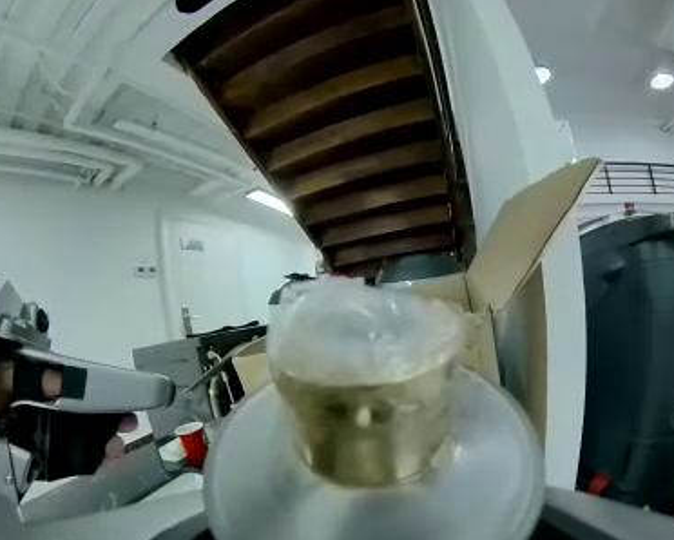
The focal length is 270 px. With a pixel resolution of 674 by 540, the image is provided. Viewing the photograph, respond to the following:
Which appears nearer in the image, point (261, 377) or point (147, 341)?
point (261, 377)

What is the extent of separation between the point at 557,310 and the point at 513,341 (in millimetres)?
492

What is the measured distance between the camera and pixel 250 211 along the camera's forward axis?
3.788 meters

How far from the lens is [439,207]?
2.148 meters

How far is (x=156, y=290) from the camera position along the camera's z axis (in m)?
2.430

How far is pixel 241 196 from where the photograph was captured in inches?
144.28

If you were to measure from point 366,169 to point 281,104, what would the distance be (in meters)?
0.704

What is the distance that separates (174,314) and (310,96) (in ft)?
7.261

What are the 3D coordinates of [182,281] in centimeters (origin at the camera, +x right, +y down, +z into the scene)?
(-158.2, 6.5, 271.2)

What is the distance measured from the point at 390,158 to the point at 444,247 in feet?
3.001

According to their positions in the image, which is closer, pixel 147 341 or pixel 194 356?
pixel 194 356

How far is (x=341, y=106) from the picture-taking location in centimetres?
166.5

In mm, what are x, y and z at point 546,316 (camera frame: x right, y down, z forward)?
(454, 80, 487)

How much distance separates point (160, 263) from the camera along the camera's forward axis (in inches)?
99.25

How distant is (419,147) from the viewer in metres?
1.809

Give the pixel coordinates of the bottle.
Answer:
(372, 477)

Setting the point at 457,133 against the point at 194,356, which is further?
the point at 457,133

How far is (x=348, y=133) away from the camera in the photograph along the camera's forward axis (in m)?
1.770
